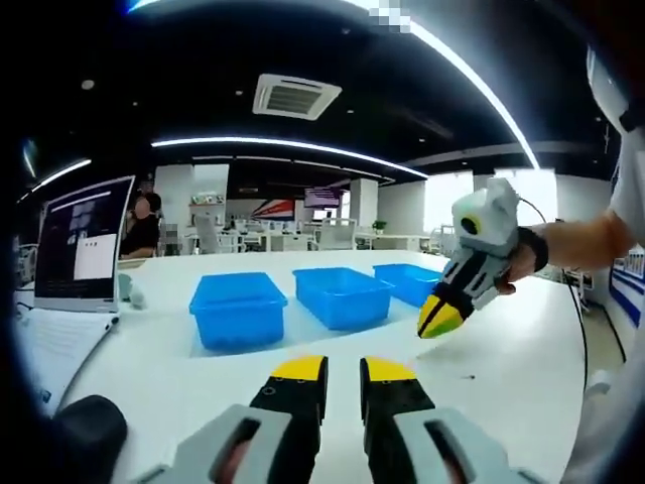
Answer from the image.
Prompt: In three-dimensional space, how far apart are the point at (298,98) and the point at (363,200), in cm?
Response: 327.3 centimetres.

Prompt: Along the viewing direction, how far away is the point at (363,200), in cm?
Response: 500.3 centimetres.

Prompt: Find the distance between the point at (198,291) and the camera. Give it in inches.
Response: 10.0 inches.

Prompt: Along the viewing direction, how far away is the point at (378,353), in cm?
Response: 23.6 centimetres.

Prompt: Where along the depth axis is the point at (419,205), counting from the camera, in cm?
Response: 477.9 centimetres.

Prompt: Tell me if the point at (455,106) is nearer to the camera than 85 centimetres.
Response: No.

